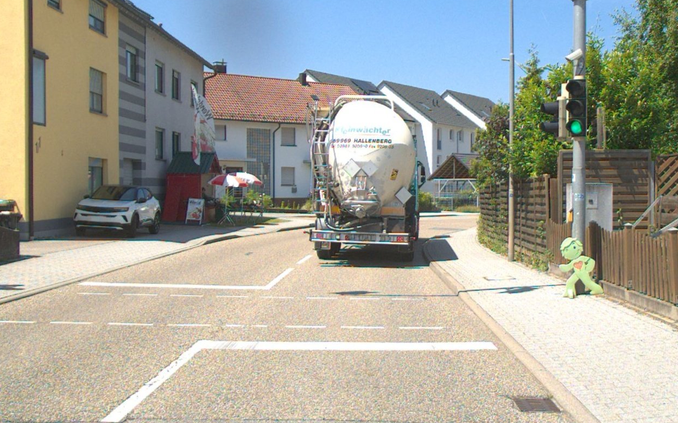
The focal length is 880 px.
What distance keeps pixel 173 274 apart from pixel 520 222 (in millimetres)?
8007

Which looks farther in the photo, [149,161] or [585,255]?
[149,161]

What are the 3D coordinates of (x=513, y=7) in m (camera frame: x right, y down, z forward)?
(4.00, -4.46, 19.79)

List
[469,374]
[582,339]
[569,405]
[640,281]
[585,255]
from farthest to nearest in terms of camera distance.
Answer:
[585,255], [640,281], [582,339], [469,374], [569,405]

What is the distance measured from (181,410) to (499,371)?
2989 millimetres

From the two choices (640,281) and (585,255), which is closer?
(640,281)

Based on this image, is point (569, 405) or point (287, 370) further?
point (287, 370)

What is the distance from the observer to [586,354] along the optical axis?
27.2 ft

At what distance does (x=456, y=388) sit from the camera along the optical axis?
7.26m

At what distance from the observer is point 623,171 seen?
657 inches

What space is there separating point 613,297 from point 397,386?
5825 mm

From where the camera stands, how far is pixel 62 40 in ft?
89.4

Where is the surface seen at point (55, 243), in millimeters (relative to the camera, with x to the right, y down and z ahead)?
(-7669, 830, 24441)

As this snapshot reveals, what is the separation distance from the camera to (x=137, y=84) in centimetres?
3550

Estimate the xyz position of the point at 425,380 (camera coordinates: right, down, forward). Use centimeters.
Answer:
(75, 141, 763)

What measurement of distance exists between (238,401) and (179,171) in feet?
106

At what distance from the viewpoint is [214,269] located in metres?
19.0

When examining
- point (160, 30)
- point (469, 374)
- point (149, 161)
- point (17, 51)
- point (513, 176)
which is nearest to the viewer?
point (469, 374)

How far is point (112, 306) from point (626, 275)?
716 cm

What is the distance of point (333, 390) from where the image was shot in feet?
23.8

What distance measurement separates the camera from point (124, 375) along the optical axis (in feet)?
25.9

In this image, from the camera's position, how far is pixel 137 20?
3362 centimetres

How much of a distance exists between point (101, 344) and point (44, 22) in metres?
18.6
